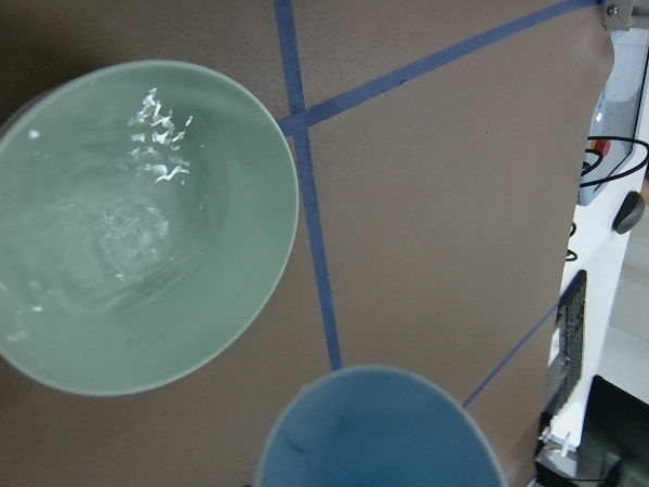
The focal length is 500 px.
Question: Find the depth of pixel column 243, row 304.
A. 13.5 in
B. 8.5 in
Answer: B

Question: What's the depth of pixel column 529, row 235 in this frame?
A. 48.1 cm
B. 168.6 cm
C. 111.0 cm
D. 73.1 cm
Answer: A

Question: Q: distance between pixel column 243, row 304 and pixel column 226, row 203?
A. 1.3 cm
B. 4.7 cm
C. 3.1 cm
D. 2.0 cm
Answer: B

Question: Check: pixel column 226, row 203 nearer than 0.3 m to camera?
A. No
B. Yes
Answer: B

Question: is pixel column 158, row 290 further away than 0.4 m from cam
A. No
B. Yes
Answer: A

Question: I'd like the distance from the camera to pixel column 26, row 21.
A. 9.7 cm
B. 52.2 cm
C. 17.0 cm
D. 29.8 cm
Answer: C

